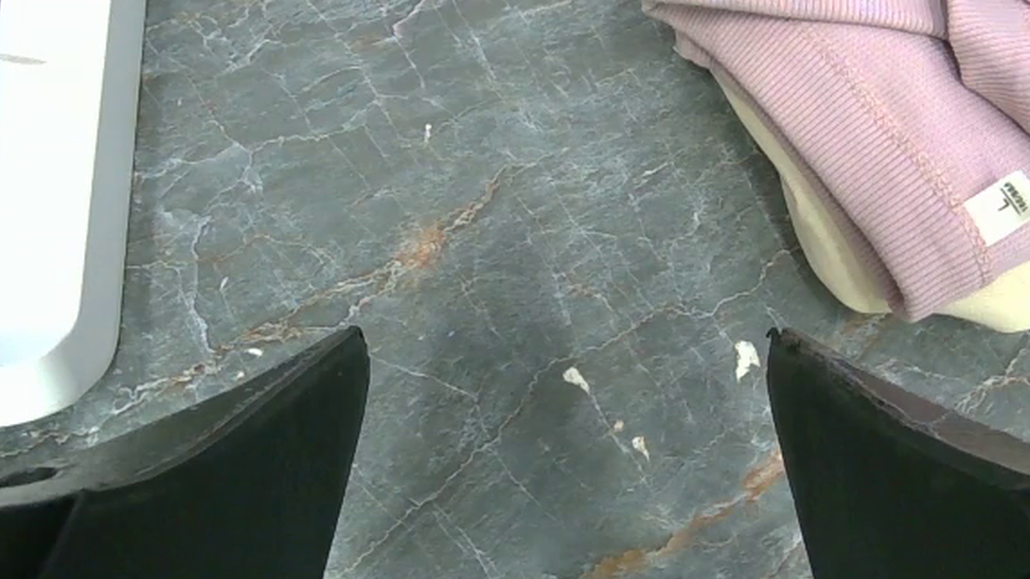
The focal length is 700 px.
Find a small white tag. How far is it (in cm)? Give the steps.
Location: (1011, 202)
Opposite edges: (992, 185), (1017, 227)
Size in the image = √((1017 - 992)² + (227 - 185)²) = 49 px
True size ≈ 1.1 cm
Distance = focal length · true size / size in the image = 700 · 1.1 / 49 = 15.7 cm
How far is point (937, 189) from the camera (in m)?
0.168
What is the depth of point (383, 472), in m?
0.178
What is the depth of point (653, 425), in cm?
18.6
